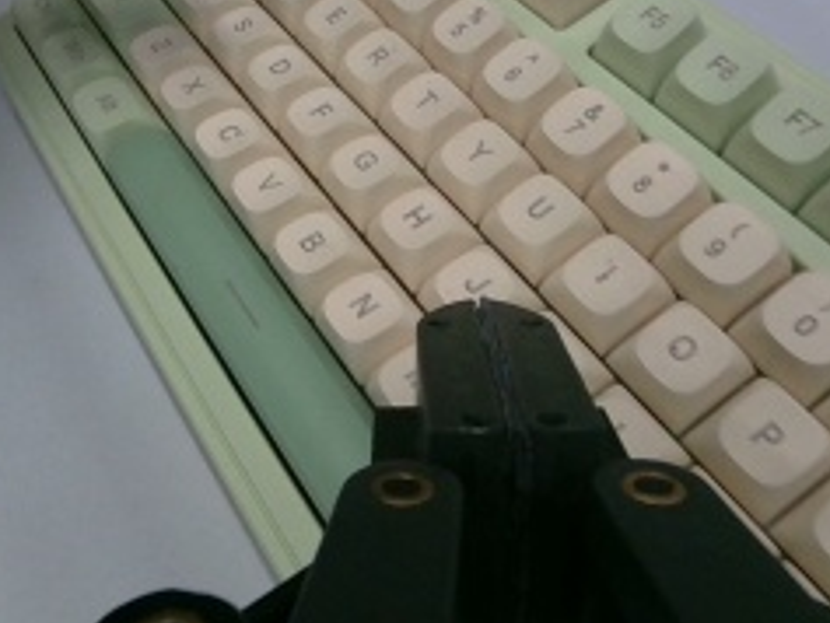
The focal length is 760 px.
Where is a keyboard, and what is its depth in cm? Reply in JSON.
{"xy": [372, 120], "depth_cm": 17.3}
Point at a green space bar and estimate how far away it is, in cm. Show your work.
Pixel: (292, 379)
Opposite edges: (208, 333), (281, 285)
Size in pixels = √((281 - 208)² + (333 - 285)²) = 87 px
Actual size ≈ 1.7 cm
Depth = focal length × actual size / size in pixels = 760 × 1.7 / 87 = 14.9 cm
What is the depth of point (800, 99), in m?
0.140
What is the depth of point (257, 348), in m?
0.144
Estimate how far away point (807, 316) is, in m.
0.124
